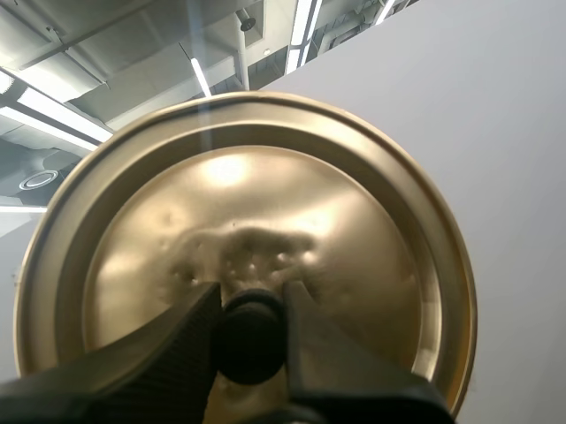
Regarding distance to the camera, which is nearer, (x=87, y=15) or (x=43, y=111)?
(x=43, y=111)

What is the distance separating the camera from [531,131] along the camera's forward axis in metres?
0.436

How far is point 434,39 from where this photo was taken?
1.446 ft

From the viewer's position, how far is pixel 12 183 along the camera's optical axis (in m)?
2.460

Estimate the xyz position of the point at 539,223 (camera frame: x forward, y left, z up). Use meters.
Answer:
(0.433, -0.318, -0.015)

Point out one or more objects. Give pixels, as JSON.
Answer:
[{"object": "golden lid", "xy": [354, 229]}]

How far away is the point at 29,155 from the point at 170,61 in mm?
1317

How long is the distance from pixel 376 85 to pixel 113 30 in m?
2.568

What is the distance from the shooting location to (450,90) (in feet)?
1.445

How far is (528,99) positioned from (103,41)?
2.736 metres

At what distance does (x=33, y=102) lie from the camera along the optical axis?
1.151 meters

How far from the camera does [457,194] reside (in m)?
0.426

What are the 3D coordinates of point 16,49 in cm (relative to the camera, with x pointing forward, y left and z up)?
(214.4, 171.4, 101.4)

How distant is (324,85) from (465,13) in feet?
0.702

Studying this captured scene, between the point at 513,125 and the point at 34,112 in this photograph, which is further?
the point at 34,112

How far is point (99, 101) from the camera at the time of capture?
2980mm

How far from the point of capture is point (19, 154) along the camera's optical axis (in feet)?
8.113
